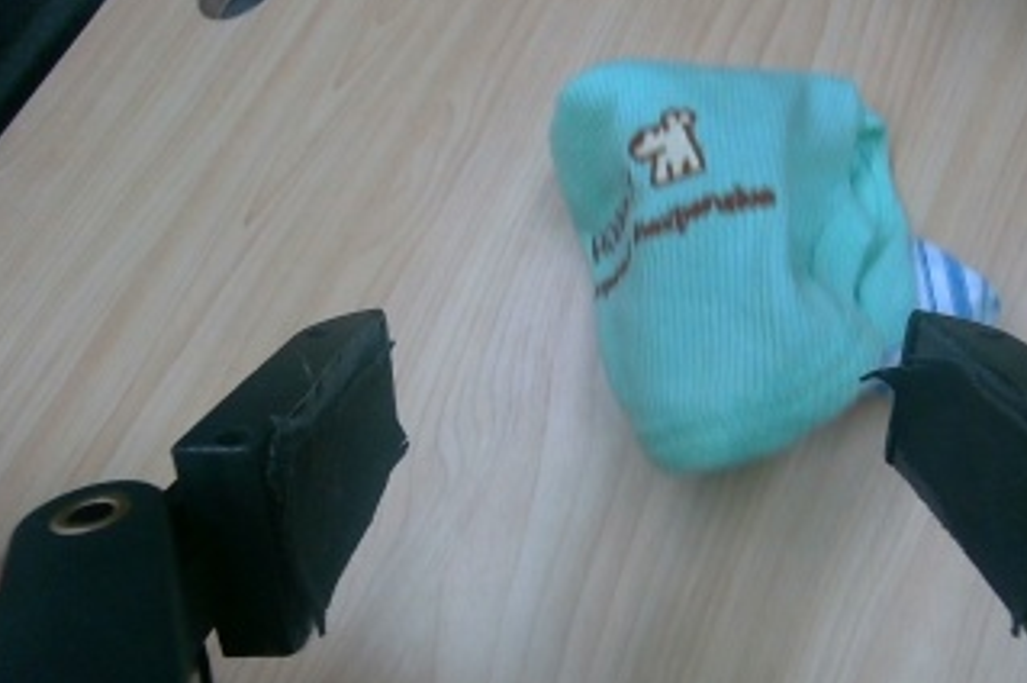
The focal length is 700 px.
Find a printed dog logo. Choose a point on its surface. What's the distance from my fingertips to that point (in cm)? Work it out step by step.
Where the fingertips would meet: pixel (652, 410), depth ≈ 11.4 cm
Printed dog logo: pixel (664, 146), depth ≈ 19.1 cm
Forward = object depth - fingertip depth = 19.1 - 11.4 = 7.7 cm
Right of the fingertips ≈ 1.0 cm
Down from the fingertips ≈ -6.7 cm
Total distance = √(forward² + right² + down²) = √(7.7² + 1.0² + (-6.7)²) = 10.3 cm
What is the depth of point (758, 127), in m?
0.190
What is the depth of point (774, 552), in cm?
20.7
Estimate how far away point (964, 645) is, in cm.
18.8
